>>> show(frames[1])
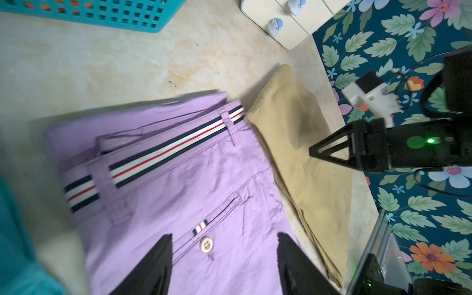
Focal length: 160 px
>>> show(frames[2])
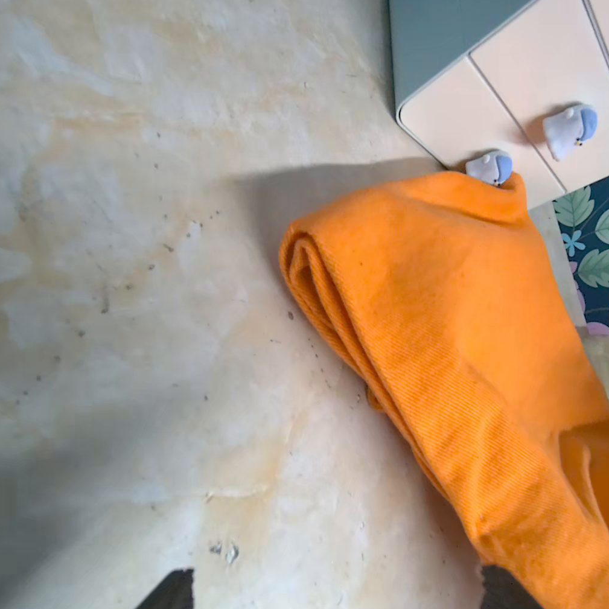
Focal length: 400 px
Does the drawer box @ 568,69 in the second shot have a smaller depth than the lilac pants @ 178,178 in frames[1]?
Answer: No.
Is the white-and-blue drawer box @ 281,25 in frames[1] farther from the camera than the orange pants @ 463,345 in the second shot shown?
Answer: Yes.
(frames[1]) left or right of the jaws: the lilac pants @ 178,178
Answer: Left.
